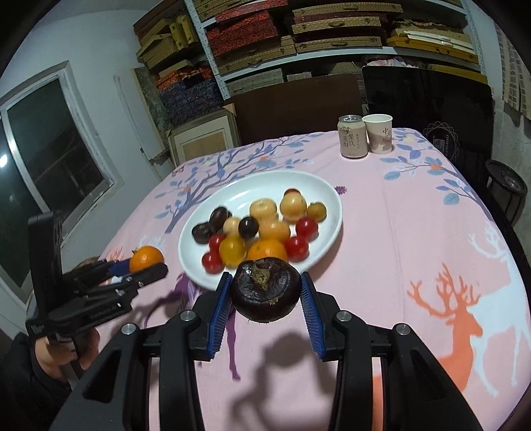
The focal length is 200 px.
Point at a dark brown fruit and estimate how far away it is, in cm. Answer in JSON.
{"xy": [266, 286], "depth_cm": 10.5}
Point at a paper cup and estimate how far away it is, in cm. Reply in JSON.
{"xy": [378, 126], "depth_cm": 35.2}
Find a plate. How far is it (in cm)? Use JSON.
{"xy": [240, 193], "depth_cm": 39.4}
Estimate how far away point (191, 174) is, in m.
0.610
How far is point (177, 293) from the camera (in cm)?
27.7
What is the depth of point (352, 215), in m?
0.292
